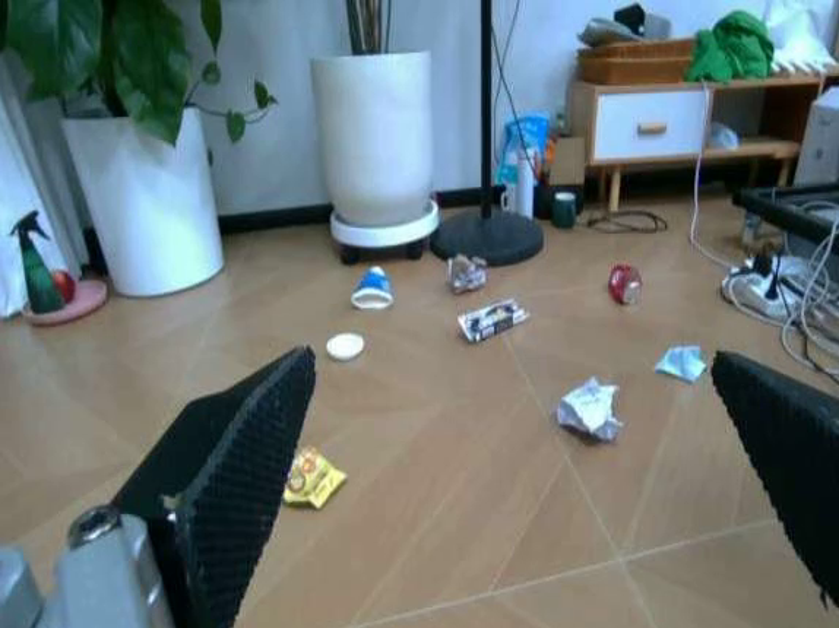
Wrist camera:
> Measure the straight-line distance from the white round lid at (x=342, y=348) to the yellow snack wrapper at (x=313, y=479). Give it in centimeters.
38 centimeters
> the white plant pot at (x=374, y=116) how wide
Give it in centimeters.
37 centimeters
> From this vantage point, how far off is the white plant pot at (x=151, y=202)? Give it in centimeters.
140 centimeters
